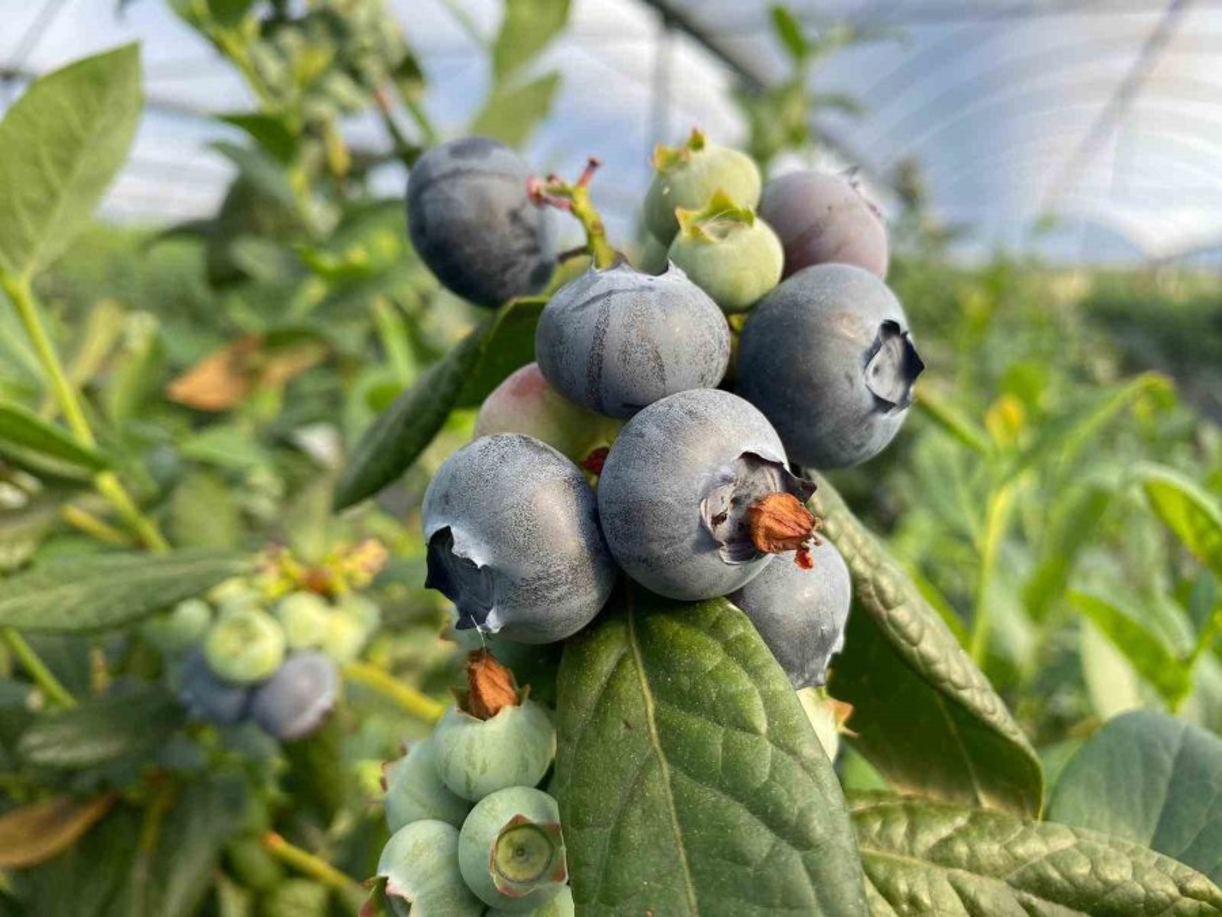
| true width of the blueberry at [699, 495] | 17mm |
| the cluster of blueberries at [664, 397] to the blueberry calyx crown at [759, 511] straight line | 14mm |
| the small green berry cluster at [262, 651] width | 32mm |
